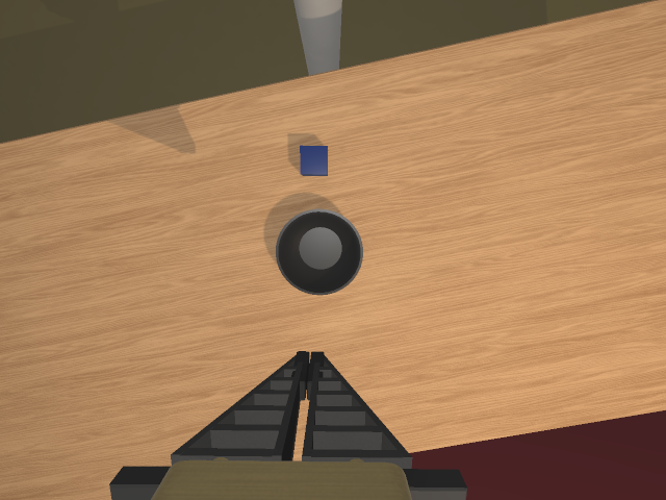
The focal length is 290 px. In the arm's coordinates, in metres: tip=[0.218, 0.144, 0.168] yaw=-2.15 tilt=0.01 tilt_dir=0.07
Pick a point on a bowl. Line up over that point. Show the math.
Bowl: at (318, 252)
Spot straight below the gripper: (324, 261)
Offset right in the picture ≈ -0.007 m
Offset up in the picture ≈ 0.011 m
Picture right, in the arm's axes = (cos(yaw), sin(yaw)) = (cos(-2.15), sin(-2.15)) = (-0.547, -0.837)
Picture up, in the arm's axes = (-sin(yaw), cos(yaw)) = (0.837, -0.547)
Move = offset right · picture right + offset up · picture up = -0.007 · (-0.547, -0.837) + 0.011 · (0.837, -0.547) = (0.013, 0.000) m
Goal = tip + move = (0.218, 0.144) + (0.013, 0.000) = (0.231, 0.144) m
Length of the move = √(0.013² + 0.000²) = 0.013 m
Lined up already (within 0.02 m)? 0.013 < 0.02, so yes
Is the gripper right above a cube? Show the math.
Cube: at (313, 160)
Spot straight below the gripper: (324, 261)
Offset right in the picture ≈ -0.013 m
Offset up in the picture ≈ 0.120 m
Picture right, in the arm's axes = (cos(yaw), sin(yaw)) = (cos(-2.15), sin(-2.15)) = (-0.547, -0.837)
Picture up, in the arm's axes = (-sin(yaw), cos(yaw)) = (0.837, -0.547)
Move = offset right · picture right + offset up · picture up = -0.013 · (-0.547, -0.837) + 0.120 · (0.837, -0.547) = (0.108, -0.055) m
Goal = tip + move = (0.218, 0.144) + (0.108, -0.055) = (0.326, 0.089) m
Length of the move = √(0.108² + (-0.055)²) = 0.121 m
Lined up (within 0.02 m)? 0.121 ≥ 0.02, so no
